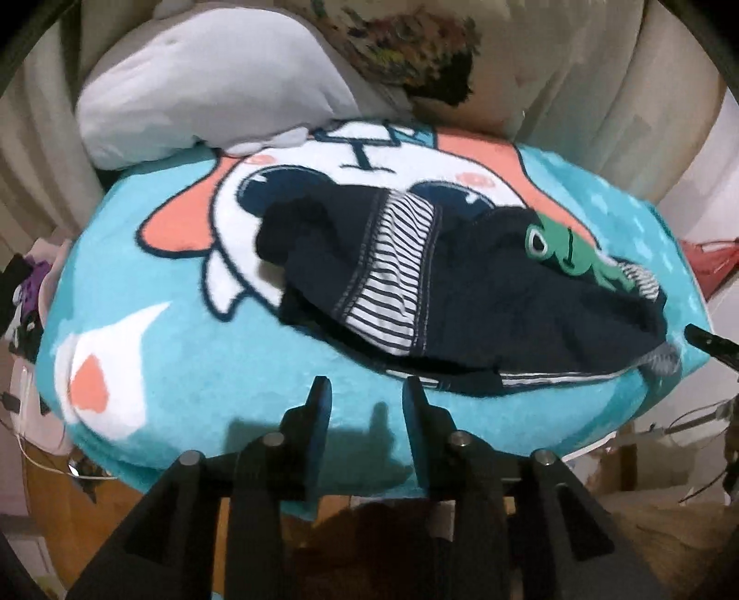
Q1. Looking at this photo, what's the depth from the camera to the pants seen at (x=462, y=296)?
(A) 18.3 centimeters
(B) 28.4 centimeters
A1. A

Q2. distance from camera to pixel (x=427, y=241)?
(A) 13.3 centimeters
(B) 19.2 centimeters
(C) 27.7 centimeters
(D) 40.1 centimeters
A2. B

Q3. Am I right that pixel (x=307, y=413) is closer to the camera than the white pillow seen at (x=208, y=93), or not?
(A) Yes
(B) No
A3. A

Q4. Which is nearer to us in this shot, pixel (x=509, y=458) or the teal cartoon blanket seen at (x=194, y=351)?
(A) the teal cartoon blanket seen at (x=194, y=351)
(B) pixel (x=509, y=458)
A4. B

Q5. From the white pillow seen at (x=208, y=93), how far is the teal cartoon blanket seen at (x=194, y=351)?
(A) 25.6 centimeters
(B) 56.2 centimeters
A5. A

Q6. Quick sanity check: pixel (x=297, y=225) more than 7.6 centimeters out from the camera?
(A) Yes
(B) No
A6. A

